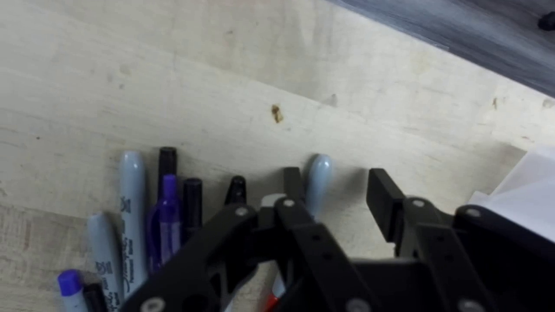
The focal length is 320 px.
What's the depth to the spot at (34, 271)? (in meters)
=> Depth: 0.165 meters.
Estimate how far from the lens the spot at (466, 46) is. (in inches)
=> Approximately 44.0 inches.
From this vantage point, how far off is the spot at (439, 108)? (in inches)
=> It's about 6.7 inches away.
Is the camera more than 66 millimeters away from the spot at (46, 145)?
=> yes
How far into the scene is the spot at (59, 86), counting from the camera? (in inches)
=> I'd say 5.5 inches.
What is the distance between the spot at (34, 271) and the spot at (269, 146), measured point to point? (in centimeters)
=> ~13.8 centimeters
